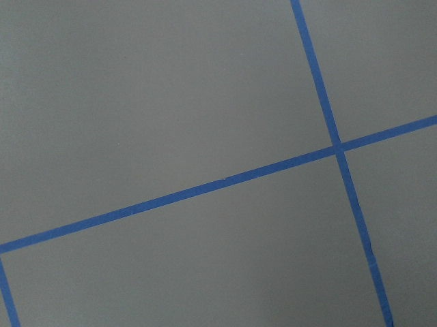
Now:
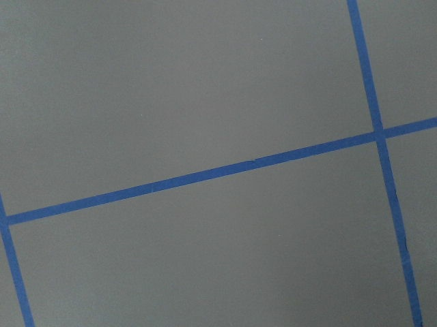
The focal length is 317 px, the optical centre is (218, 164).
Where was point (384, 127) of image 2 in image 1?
[342, 141]
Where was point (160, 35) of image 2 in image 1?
[131, 70]
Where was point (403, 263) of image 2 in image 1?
[371, 266]
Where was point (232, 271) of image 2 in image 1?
[211, 284]
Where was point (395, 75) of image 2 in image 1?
[348, 93]
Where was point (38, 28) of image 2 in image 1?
[20, 71]
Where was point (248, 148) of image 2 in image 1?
[219, 168]
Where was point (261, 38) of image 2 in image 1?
[224, 68]
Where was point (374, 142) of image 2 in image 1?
[334, 155]
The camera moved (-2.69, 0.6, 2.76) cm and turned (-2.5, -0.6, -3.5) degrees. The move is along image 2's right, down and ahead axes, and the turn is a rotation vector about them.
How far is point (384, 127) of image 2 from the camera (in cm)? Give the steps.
Match in image 1: (342, 141)
Lens distortion: small
With the camera's turn undone = (342, 141) rotated by (2.5, 0.6, 3.5) degrees = (348, 135)
Disparity in x = 348 - 384 = -36 px
Pixels from centre = 348 - 218 = 130 px
Depth = (focal length · move right - pixels from centre · move ahead) / disparity = (317 · (-2.69) - 130 · 2.76) / (-36) = (-852.73 - 358.8) / (-36) = -1211.53 / (-36) = 33.7 cm
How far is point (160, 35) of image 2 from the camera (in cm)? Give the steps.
Match in image 1: (131, 70)
Lens distortion: small
With the camera's turn undone = (131, 70) rotated by (2.5, 0.6, 3.5) degrees = (140, 50)
Disparity in x = 140 - 160 = -20 px
Pixels from centre = 140 - 218 = -78 px
Depth = (focal length · move right - pixels from centre · move ahead) / disparity = (317 · (-2.69) - (-78) · 2.76) / (-20) = (-852.73 - (-215.28)) / (-20) = -637.45 / (-20) = 31.9 cm
